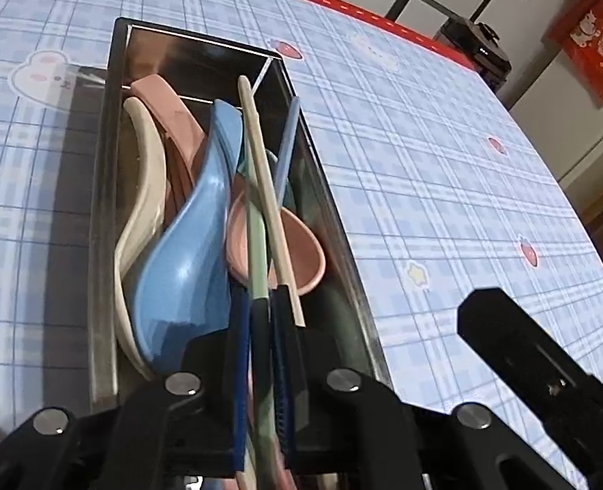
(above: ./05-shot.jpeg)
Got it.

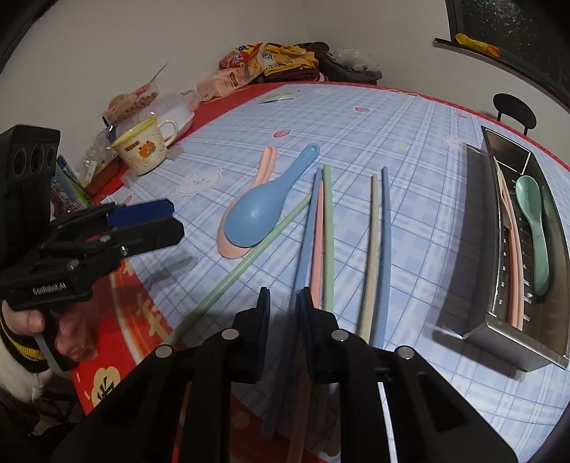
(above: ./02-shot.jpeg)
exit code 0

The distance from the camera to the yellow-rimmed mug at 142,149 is 29.8 cm.
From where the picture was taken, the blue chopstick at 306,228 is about 17.4 cm away.
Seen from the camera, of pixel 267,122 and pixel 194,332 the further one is pixel 267,122.
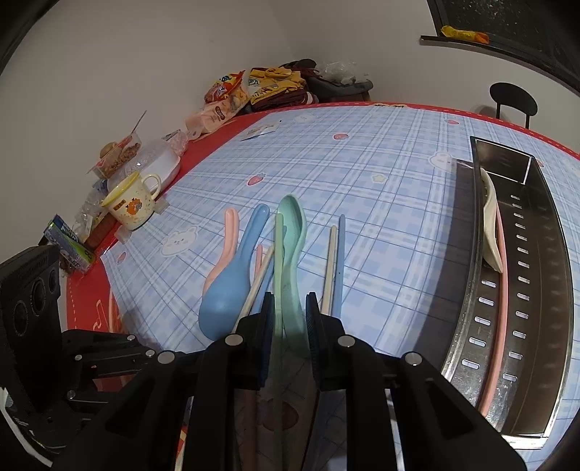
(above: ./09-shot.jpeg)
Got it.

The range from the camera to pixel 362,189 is 22.9 cm.
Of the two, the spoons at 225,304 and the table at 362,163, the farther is the table.
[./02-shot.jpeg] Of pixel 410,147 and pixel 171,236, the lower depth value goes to pixel 171,236.
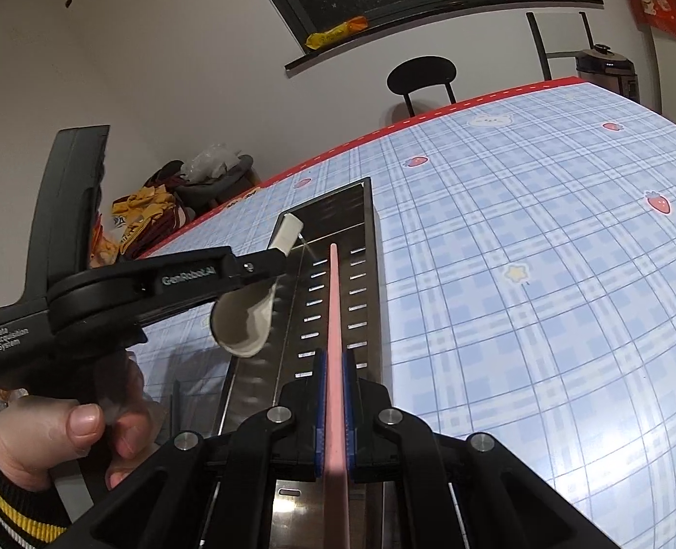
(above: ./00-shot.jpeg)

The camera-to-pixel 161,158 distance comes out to 117.5 cm.
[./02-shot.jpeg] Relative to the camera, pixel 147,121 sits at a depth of 30.2 cm.
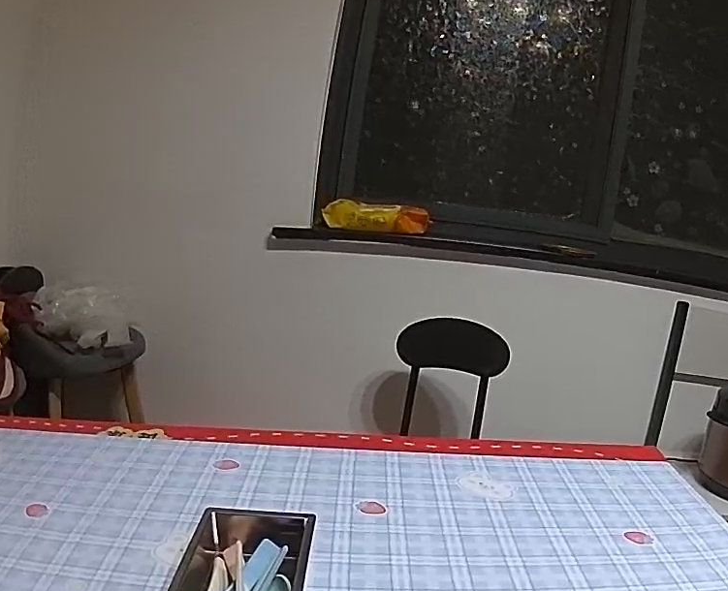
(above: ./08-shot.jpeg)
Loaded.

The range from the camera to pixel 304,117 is 138.0 cm.
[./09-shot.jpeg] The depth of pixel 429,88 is 75.3 cm.
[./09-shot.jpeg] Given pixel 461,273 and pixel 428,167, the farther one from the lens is pixel 428,167.
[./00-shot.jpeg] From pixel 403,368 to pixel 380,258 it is 10.0 cm.
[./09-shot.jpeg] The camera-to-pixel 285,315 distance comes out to 14.9 cm.
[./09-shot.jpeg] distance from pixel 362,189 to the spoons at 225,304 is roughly 17.9 cm
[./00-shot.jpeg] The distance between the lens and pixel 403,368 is 16.3 cm.
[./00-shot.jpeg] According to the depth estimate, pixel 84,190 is 8.7 cm from the camera.
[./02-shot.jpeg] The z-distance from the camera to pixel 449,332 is 9.8 cm.
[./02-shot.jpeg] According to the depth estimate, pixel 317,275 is 14.4 cm from the camera.
